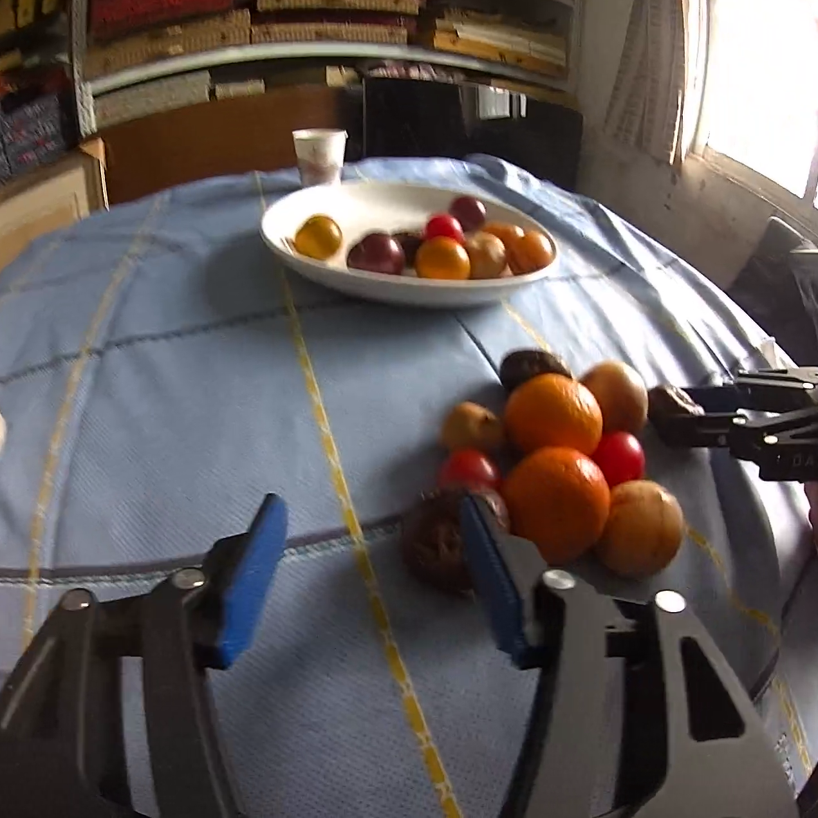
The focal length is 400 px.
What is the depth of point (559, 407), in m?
0.155
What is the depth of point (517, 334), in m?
0.258
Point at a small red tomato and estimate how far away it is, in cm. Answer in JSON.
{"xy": [468, 470], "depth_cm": 15.1}
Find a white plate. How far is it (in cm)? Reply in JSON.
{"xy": [362, 206], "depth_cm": 38.6}
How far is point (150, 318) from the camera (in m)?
0.257
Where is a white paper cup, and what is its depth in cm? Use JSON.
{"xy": [318, 148], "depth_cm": 42.8}
